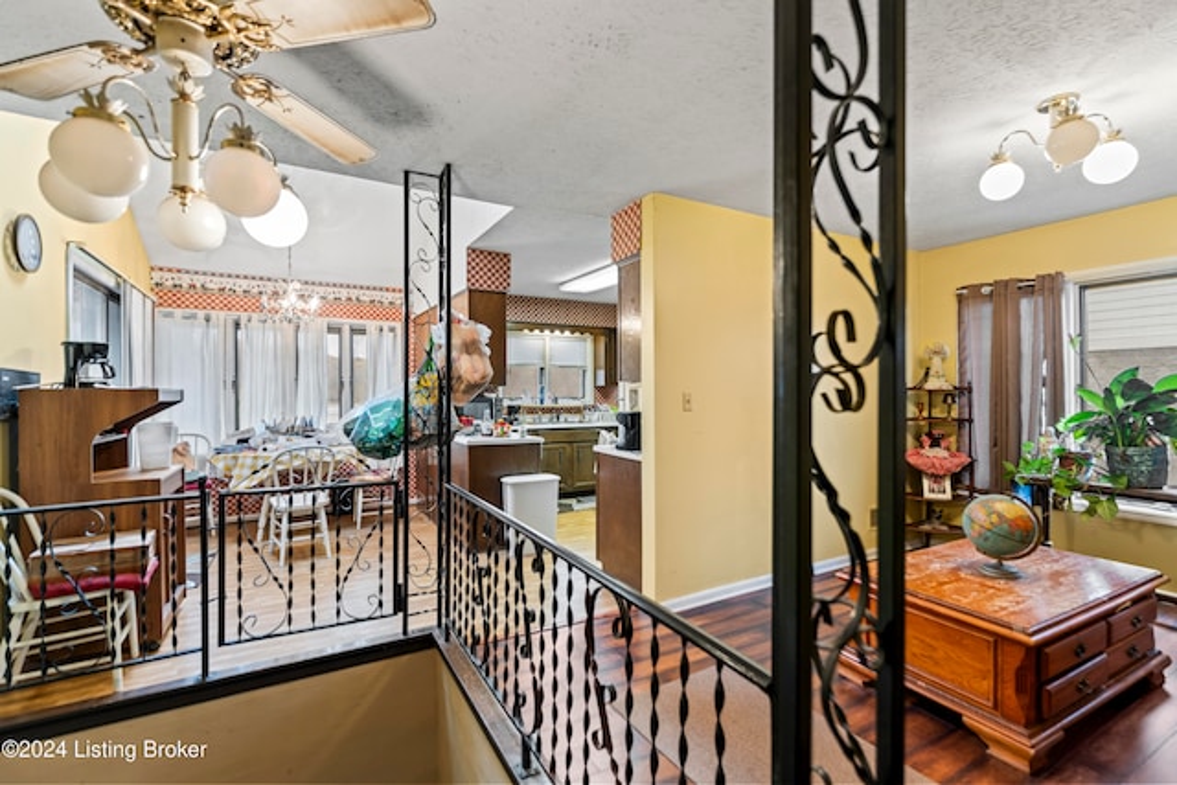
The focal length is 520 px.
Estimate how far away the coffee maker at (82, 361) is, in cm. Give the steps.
Endpoints: (64, 371), (115, 371)
True size ≈ 26.9 cm
Size in pixels = 115 - 64 = 51 px
Depth = focal length * true size / size in pixels = 520 * 26.9 / 51 = 274.3 cm
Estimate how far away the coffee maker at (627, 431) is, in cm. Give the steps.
Endpoints: (629, 411), (629, 451)
True size ≈ 27.7 cm
Size in pixels = 451 - 411 = 40 px
Depth = focal length * true size / size in pixels = 520 * 27.7 / 40 = 360.1 cm
